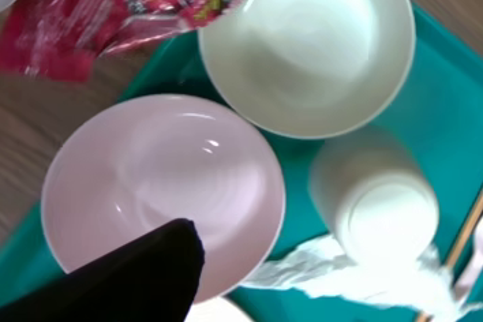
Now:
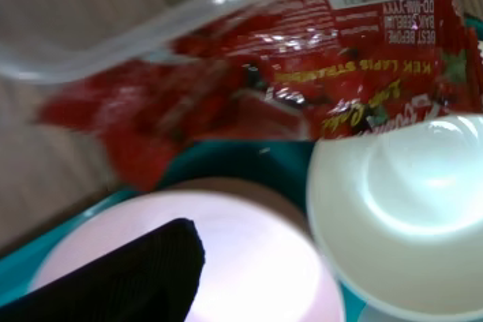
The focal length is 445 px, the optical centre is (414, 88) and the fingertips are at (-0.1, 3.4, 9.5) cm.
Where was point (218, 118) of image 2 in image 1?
[118, 33]
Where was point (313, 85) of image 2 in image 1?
out of view
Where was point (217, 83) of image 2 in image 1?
[109, 14]
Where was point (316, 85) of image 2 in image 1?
out of view
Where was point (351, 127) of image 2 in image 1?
[215, 10]
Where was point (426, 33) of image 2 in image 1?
out of view
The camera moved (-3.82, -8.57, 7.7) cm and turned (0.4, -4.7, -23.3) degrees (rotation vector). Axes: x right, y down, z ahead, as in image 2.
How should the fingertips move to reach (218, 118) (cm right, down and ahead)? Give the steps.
Same point in image 1: (118, 33)
Lens distortion: small
Without the rotation = (118, 33) rotated by (-0.4, 4.7, 23.3) degrees = (210, -62)
Parallax in y = -62 - 118 = -180 px
Pixels from centre = -62 - 88 = -150 px
Depth = (focal length * move down - pixels from centre * move ahead) / parallax = (445 * (-8.57) - (-150) * 7.7) / (-180) = (-3813.65 - (-1155)) / (-180) = -2658.65 / (-180) = 14.8 cm
Right of the camera = (x - centre x) * depth / focal length = (218 - 414) * 14.8 / 445 = -6.5 cm
Down from the camera = (y - centre y) * depth / focal length = (118 - 88) * 14.8 / 445 = 1.0 cm
Offset = (right, down, depth) - fingertips = (-6.5, 1.0, 14.8) - (-0.1, 3.4, 9.5) = (-6.4, -2.4, 5.3) cm
Between the fingers? no
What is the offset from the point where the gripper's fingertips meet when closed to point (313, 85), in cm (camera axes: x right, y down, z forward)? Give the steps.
Same point in image 1: out of view, so can't triangulate
Estimated depth ≈ 15.3 cm
Right of the camera = (x - centre x) * depth / focal length = (313 - 414) * 15.3 / 445 = -3.5 cm
Down from the camera = (y - centre y) * depth / focal length = (85 - 88) * 15.3 / 445 = -0.1 cm
Offset = (right, down, depth) - fingertips = (-3.5, -0.1, 15.3) - (-0.1, 3.4, 9.5) = (-3.4, -3.5, 5.8) cm
Between the fingers? no
